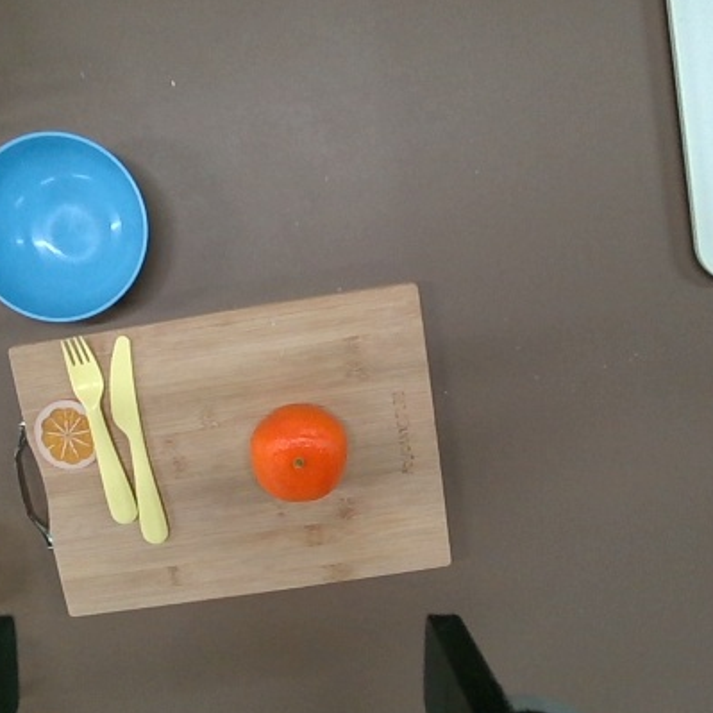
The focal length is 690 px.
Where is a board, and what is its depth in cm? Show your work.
Pixel: (243, 451)
Endpoints: (43, 482), (434, 424)
Apparent size = √((434 − 43)² + (482 − 424)²) = 395 px
True size ≈ 32.2 cm
Depth = focal length × true size / apparent size = 690 × 32.2 / 395 = 56.2 cm
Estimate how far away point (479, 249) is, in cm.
54.4
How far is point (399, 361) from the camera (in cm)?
54.7
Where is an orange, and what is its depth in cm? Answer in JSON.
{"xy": [299, 452], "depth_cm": 50.3}
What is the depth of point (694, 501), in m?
0.57
